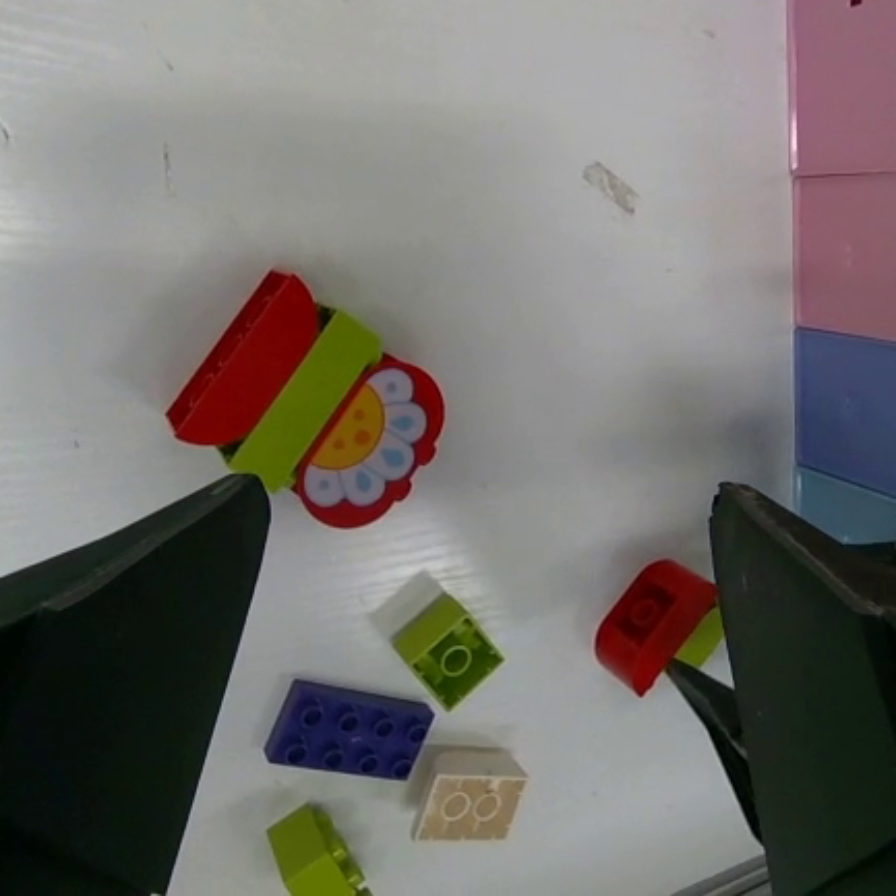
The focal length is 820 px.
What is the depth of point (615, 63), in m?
0.33
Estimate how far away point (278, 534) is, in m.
0.30
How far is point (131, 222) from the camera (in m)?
0.26
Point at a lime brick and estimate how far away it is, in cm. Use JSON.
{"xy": [315, 849], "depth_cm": 31.3}
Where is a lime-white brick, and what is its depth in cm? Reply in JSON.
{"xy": [439, 636], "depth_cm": 32.3}
